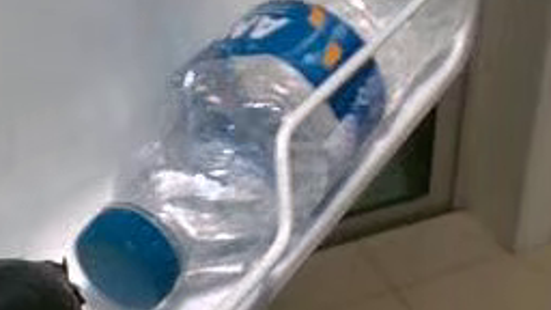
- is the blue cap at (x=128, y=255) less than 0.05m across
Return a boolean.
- True
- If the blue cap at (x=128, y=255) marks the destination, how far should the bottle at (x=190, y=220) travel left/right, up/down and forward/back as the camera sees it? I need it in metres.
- 0.015m to the left, 0.009m down, 0.020m back.
